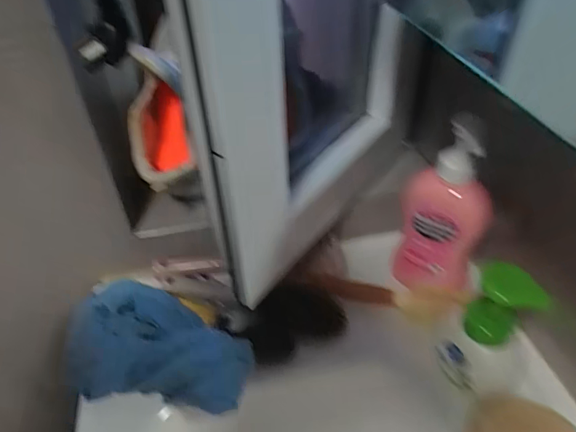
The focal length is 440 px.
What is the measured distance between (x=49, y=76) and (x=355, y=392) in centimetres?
45.3

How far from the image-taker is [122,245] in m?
0.575

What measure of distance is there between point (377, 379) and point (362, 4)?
0.491m

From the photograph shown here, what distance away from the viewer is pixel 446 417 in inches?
18.42

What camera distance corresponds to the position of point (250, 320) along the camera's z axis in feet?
1.754

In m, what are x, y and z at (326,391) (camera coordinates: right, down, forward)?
(0.042, 0.193, 0.492)

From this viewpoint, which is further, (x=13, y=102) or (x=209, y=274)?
(x=209, y=274)

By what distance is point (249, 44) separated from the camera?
0.897 feet

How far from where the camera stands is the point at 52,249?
22.40 inches

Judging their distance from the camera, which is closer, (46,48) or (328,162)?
(46,48)

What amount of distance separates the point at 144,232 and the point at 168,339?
0.157m

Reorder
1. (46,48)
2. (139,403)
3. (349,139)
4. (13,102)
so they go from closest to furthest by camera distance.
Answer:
1. (46,48)
2. (13,102)
3. (139,403)
4. (349,139)

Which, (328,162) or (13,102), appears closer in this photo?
(13,102)

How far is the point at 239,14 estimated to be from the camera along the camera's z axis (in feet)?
0.728

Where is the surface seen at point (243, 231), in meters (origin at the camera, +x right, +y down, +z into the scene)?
(-0.049, 0.016, 0.480)

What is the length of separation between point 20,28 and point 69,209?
246 mm

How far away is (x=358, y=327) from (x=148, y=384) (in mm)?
239

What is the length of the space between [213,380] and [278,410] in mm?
95

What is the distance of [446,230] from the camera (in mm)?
491

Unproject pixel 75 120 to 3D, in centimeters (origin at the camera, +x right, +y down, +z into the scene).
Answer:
(-23.2, -10.4, 47.4)

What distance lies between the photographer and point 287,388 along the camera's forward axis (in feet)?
1.630

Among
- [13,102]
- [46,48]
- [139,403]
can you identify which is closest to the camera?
[46,48]

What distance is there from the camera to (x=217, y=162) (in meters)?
0.362
